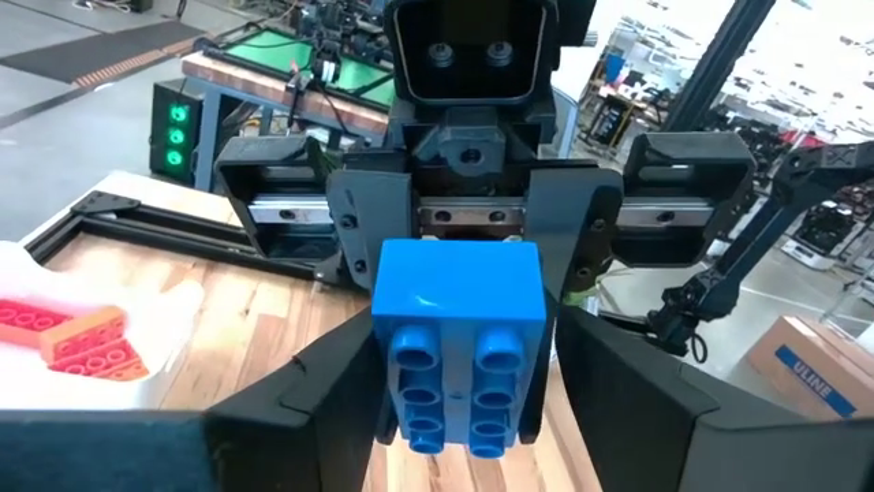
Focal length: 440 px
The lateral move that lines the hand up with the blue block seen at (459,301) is 0.6 centimetres to the left.
